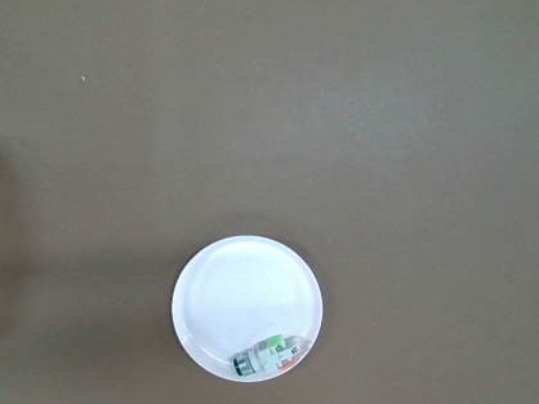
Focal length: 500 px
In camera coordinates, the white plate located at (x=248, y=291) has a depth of 62.2 cm.
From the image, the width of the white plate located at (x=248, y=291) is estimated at 18.5 cm.
